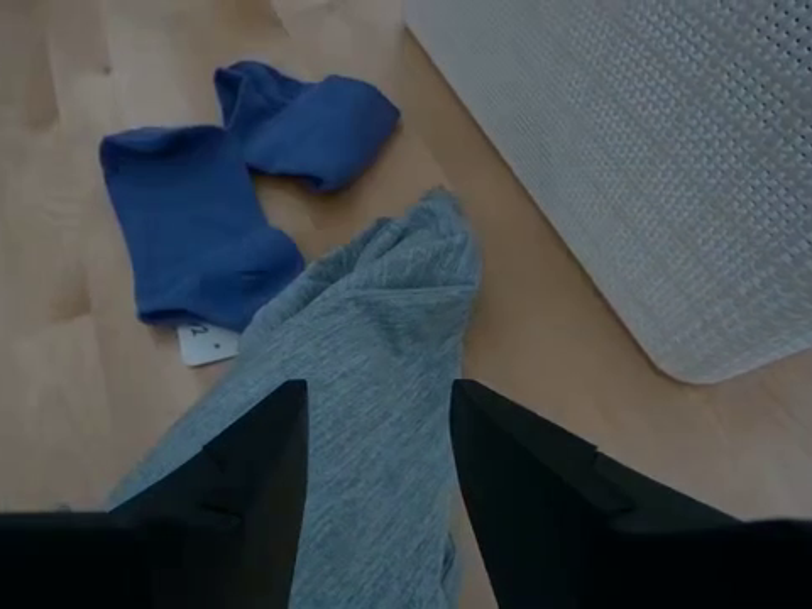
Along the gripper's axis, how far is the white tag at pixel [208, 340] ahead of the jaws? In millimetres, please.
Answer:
165
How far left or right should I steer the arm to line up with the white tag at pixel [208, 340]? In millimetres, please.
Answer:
left: 72
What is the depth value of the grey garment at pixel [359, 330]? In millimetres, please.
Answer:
227
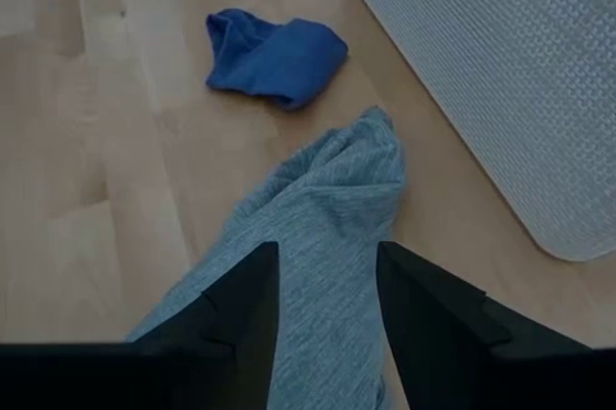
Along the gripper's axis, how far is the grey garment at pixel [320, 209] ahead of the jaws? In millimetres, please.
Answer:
115
